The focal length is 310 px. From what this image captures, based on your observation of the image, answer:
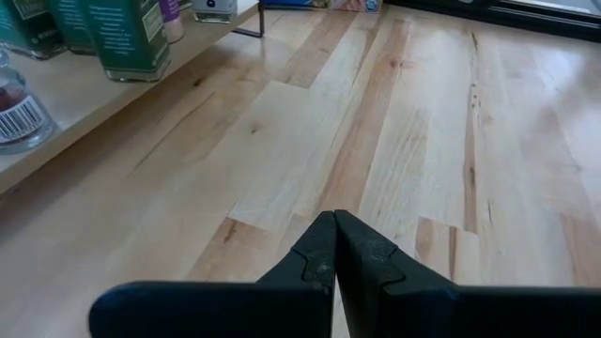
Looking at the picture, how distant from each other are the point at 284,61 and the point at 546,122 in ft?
0.99

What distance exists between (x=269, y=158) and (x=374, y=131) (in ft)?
0.35

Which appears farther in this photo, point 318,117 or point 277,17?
point 277,17

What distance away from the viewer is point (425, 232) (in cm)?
21.8

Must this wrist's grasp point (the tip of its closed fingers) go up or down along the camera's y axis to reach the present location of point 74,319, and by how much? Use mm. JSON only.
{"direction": "down", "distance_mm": 62}

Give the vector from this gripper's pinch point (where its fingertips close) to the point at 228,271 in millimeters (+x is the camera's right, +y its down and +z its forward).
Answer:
(-56, 43, 79)

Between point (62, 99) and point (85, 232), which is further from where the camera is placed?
point (62, 99)

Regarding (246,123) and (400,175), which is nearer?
(400,175)

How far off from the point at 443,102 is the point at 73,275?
36.0 centimetres

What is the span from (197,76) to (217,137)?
109mm

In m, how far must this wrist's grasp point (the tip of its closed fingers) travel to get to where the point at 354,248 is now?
0.03

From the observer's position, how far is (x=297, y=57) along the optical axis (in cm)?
38.3

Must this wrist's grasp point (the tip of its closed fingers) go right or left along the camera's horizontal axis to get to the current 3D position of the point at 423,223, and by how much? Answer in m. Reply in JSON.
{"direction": "right", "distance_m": 0.078}

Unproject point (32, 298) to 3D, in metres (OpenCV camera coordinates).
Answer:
(-0.153, 0.072, 0.171)

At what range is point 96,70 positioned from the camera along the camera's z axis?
0.831 feet

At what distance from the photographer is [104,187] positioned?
0.743 feet

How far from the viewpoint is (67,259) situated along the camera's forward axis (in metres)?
0.19

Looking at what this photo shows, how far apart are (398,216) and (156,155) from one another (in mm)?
200

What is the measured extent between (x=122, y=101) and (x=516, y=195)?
32.7 cm

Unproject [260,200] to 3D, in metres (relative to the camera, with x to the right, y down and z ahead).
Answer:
(-0.031, 0.022, 0.228)

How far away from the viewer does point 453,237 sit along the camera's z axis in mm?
217

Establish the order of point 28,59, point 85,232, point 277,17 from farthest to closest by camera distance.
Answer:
point 277,17
point 28,59
point 85,232

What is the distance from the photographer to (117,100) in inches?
9.25

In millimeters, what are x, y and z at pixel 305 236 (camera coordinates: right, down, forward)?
(1, 17, 82)

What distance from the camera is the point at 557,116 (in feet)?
1.09

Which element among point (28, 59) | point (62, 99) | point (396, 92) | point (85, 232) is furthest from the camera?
point (396, 92)

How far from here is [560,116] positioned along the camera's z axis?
0.33 meters
